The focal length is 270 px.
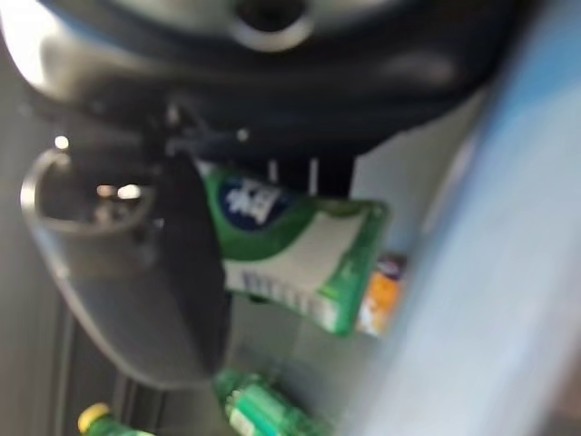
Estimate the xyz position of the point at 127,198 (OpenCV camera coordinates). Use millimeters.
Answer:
(-36, -6, 61)

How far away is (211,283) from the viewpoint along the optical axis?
0.08m

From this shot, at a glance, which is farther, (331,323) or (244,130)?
(331,323)

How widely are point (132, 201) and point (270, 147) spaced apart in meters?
0.04

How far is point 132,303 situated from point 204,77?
0.172 feet

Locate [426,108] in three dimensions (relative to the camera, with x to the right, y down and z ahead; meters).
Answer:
(0.034, -0.029, 0.067)

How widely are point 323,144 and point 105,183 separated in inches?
2.10

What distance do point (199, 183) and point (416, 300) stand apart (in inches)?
3.47

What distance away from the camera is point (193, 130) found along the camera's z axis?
0.06 meters

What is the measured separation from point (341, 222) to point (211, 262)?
4.3cm

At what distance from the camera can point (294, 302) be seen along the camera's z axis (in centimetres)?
11.0

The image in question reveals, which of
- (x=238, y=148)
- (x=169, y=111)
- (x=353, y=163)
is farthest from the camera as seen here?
(x=353, y=163)

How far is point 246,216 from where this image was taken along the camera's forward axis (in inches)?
4.02

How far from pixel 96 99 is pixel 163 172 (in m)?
0.02

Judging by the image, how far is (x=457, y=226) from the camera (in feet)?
0.32

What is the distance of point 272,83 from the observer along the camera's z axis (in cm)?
5.4

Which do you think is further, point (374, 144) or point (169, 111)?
point (374, 144)

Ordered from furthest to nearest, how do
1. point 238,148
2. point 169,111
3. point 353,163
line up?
point 353,163, point 238,148, point 169,111

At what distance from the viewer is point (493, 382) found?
0.271 ft

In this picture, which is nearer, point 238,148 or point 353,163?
point 238,148

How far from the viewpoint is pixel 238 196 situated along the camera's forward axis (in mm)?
103

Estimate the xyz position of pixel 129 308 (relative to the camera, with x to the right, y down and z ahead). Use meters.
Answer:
(-0.037, 0.019, 0.064)

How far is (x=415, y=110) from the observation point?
0.07 m
